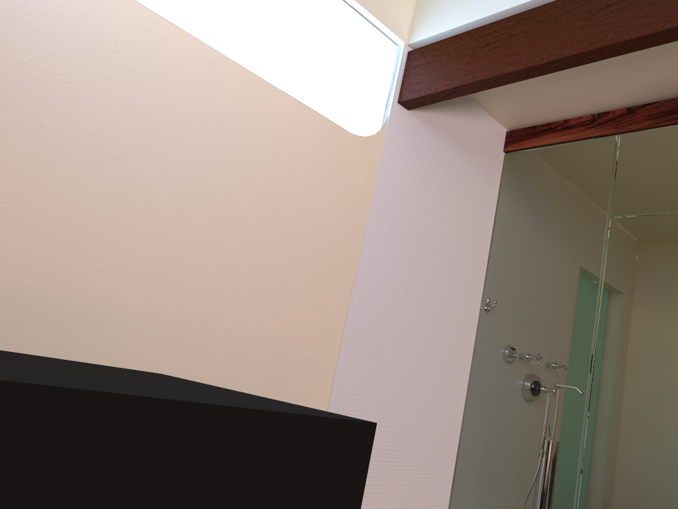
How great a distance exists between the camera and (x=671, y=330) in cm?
268

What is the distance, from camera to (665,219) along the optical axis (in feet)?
9.33

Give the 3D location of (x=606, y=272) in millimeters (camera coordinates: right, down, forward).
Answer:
(1348, -30, 2961)

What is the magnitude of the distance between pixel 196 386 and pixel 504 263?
8.09 ft

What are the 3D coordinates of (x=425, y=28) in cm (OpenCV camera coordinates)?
(43, -124, 292)

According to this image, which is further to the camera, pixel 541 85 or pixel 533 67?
pixel 541 85

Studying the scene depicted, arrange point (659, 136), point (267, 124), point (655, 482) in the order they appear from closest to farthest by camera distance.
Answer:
1. point (267, 124)
2. point (655, 482)
3. point (659, 136)

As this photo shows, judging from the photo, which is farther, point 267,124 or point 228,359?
point 267,124

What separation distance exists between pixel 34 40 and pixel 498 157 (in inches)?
104

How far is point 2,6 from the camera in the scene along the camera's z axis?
1670 millimetres

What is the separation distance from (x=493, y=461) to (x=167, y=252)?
6.79 ft

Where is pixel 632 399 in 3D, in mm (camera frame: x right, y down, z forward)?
(1357, 560, 2712)

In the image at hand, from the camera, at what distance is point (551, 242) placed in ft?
10.5

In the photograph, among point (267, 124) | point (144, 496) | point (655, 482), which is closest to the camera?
point (144, 496)

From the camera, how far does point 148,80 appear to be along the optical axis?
1.98 metres

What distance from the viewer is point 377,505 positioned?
2.80 metres

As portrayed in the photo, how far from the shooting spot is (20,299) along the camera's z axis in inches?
65.9

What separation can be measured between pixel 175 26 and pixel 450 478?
258 centimetres

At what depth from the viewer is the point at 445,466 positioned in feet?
10.5

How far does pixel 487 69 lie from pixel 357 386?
59.8 inches

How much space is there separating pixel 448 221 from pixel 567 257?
655mm

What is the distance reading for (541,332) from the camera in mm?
3105

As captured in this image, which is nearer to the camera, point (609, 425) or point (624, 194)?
point (609, 425)
